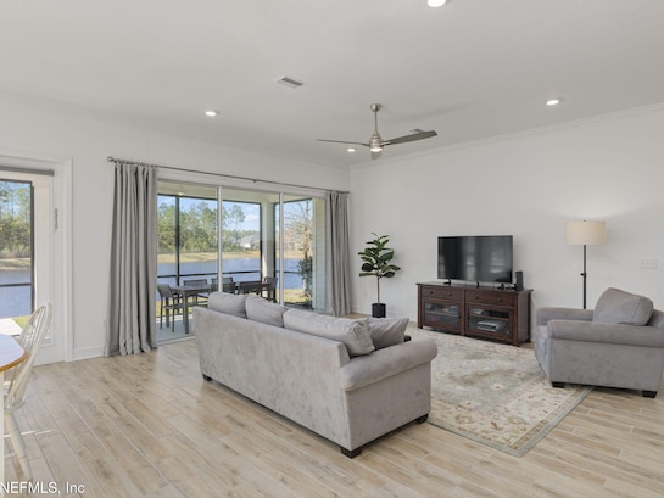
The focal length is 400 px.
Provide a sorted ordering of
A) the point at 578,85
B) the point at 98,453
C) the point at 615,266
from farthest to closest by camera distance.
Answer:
1. the point at 615,266
2. the point at 578,85
3. the point at 98,453

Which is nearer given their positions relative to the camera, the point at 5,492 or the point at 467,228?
the point at 5,492

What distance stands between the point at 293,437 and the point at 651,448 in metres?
2.44

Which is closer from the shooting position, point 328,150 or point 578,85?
point 578,85

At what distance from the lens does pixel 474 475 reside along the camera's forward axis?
2.38 m

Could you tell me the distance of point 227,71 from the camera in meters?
3.66

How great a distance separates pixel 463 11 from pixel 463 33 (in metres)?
0.29

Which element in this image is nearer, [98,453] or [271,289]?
[98,453]

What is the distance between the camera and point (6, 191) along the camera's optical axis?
451 cm

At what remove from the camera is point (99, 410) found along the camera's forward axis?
11.0ft

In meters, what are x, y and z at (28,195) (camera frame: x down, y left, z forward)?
(-0.61, 3.46, 4.65)

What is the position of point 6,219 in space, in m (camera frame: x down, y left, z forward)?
(-0.32, 3.59, 4.49)

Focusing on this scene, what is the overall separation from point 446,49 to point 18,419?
177 inches

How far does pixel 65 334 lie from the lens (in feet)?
15.7

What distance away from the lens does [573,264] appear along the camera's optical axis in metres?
5.26

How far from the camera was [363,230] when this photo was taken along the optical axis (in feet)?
25.9

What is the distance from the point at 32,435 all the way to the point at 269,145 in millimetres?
4689

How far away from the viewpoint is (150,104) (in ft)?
14.7

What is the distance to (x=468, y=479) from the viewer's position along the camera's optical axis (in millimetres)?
2350

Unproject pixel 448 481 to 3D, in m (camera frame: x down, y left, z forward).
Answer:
(1.37, -0.69, 2.33)

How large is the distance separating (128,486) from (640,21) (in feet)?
14.8

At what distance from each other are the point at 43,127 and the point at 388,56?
3.93 m

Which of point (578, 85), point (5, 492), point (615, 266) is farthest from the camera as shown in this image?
point (615, 266)
